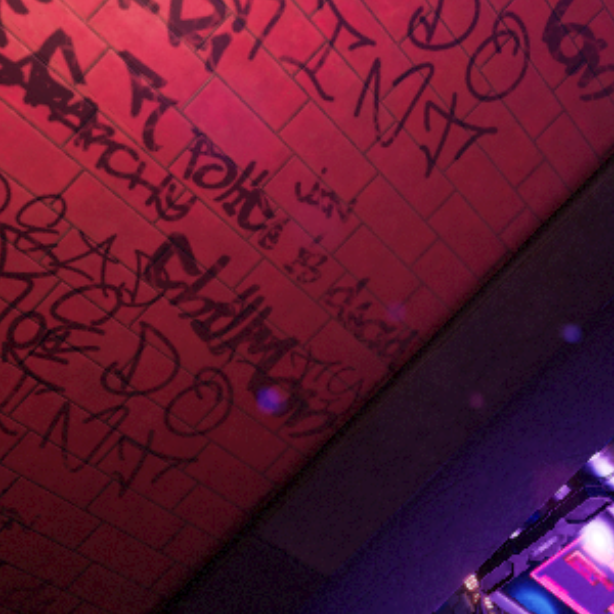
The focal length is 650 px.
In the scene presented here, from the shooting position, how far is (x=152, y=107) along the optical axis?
22.2ft

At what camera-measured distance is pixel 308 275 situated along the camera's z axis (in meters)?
7.39

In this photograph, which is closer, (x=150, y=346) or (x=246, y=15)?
(x=246, y=15)

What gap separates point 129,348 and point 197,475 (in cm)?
170

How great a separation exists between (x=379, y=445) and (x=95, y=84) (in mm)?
4677

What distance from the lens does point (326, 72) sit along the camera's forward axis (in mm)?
6817

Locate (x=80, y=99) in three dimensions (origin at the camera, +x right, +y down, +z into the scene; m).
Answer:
(-1.95, -1.85, 6.70)

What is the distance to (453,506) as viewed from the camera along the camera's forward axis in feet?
31.4

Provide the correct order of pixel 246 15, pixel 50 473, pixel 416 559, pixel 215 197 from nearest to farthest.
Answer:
pixel 246 15, pixel 215 197, pixel 50 473, pixel 416 559

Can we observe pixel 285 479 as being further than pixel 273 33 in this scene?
Yes

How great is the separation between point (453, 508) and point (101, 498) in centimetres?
488

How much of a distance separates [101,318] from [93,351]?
371mm

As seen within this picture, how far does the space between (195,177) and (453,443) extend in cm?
421

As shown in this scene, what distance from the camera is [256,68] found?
6.75 meters

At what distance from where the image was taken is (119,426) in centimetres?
765

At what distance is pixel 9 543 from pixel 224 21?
5.98 meters

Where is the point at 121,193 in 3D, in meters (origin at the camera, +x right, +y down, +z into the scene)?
(-1.69, -1.06, 6.96)

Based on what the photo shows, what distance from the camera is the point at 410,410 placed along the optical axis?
7.66m

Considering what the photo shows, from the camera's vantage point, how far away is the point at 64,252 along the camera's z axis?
707 cm

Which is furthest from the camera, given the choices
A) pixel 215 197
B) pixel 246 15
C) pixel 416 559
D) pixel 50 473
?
pixel 416 559

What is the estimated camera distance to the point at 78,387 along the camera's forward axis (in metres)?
7.48

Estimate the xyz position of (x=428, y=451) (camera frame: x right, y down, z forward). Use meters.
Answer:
(1.52, 1.79, 7.86)

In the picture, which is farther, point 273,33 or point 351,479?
point 351,479
